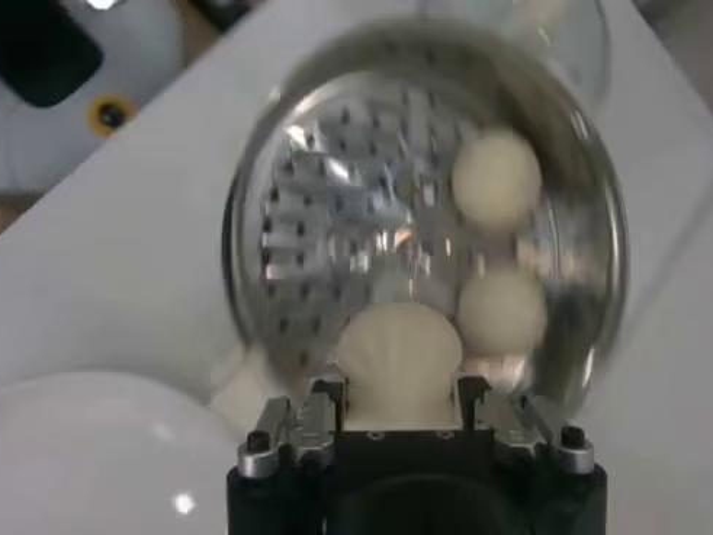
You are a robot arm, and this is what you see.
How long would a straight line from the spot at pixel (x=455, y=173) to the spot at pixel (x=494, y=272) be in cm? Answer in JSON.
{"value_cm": 8.5}
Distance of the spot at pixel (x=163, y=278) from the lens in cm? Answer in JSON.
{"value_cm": 46.5}
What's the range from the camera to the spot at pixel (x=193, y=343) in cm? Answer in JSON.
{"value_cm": 46.7}
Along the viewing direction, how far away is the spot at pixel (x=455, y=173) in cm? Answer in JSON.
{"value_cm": 38.2}
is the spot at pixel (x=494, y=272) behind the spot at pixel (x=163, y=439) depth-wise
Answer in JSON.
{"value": false}
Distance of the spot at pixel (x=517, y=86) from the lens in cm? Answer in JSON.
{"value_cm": 36.4}
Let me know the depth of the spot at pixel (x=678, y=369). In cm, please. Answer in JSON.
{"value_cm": 57.6}
